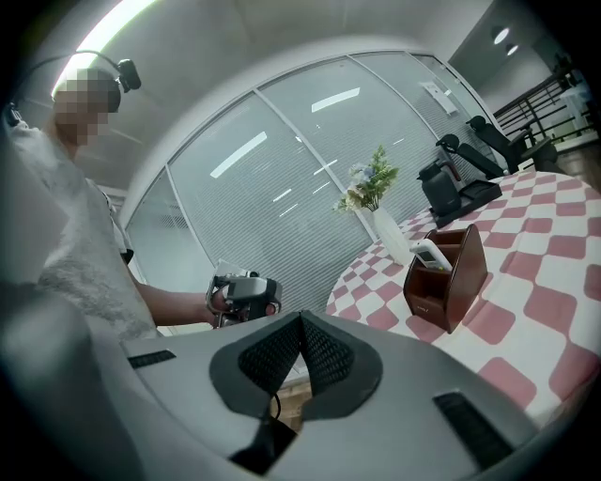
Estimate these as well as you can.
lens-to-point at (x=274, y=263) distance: 37.8 inches.
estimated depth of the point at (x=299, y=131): 34.8 inches.
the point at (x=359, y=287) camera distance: 19.4 inches.
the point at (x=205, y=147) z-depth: 37.7 inches.
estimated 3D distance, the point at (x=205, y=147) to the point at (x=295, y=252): 46.7 inches.
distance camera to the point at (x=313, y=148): 34.9 inches.
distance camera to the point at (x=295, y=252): 37.3 inches.
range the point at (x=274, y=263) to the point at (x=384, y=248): 27.0 inches.
